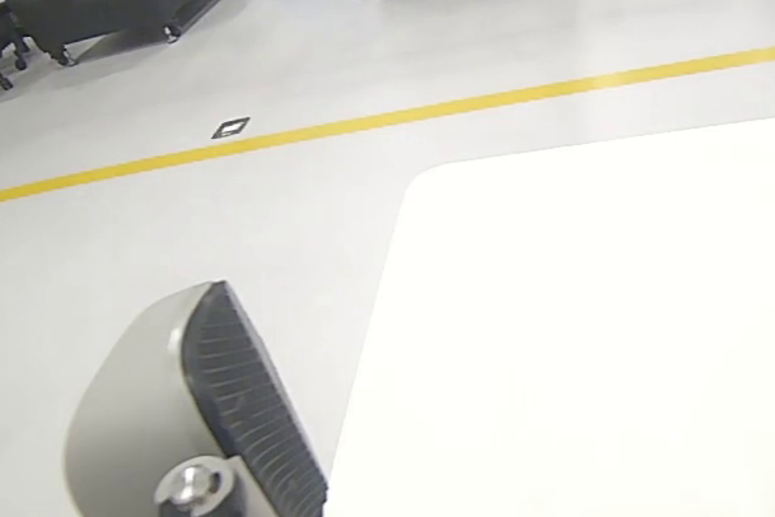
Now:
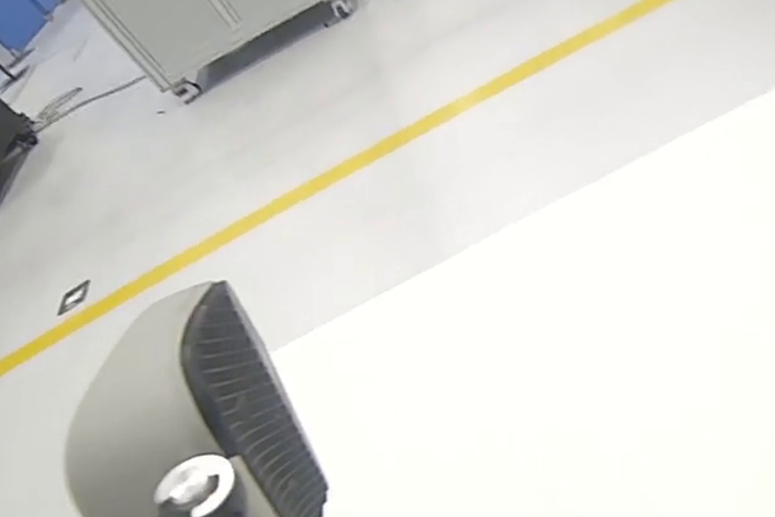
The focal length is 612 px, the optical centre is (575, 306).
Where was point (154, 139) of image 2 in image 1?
[343, 19]
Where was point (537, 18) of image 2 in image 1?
[740, 21]
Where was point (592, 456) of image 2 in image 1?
out of view
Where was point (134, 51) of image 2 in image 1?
out of view
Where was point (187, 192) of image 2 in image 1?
[359, 73]
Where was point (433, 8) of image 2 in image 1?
out of view
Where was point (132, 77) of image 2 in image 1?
out of view
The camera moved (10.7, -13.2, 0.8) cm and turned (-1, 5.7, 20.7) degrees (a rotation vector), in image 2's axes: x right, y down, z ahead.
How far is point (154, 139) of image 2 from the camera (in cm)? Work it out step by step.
Same point in image 1: (343, 19)
Lens distortion: too large to triangulate
Depth ~ 269.0 cm
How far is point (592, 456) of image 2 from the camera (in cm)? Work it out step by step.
Same point in image 1: out of view, so can't triangulate
Depth ~ 33.0 cm
